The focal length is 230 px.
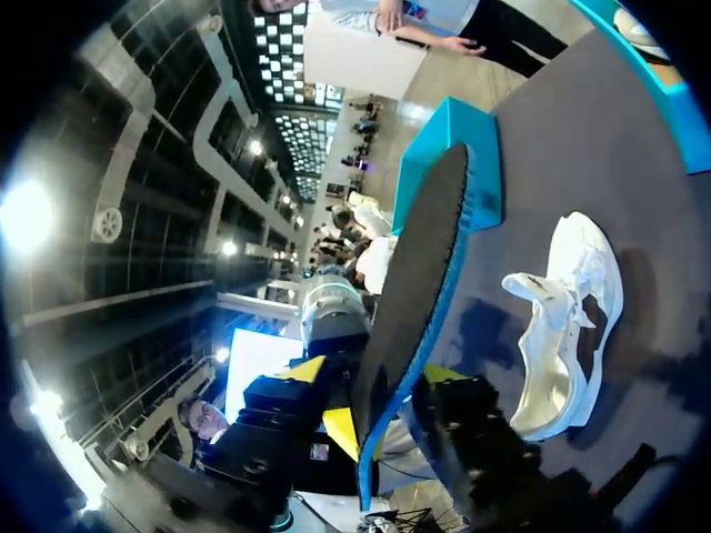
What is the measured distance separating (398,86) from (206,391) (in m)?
9.844

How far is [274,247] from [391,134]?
5181 mm

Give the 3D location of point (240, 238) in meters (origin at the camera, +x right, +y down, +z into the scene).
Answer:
(-4.259, -1.137, 6.734)

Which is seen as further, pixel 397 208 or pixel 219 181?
pixel 219 181

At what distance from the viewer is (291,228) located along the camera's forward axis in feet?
24.907

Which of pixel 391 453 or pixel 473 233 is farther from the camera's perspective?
pixel 391 453

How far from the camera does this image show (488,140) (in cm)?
42.8

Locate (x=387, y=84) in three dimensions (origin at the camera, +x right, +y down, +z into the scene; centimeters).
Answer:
(37.8, -443.3, 419.3)

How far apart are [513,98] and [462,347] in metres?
0.618

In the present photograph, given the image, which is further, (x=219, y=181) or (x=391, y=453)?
(x=219, y=181)

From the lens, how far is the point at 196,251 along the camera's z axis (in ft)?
15.803

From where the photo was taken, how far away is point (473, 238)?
52.8 cm

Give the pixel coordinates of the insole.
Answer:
(417, 278)

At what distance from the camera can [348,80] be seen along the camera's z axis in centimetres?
419.8

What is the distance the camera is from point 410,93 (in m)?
4.026

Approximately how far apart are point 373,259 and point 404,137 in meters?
3.501

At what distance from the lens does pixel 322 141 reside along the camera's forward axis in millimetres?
6747

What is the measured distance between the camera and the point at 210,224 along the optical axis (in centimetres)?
522.3
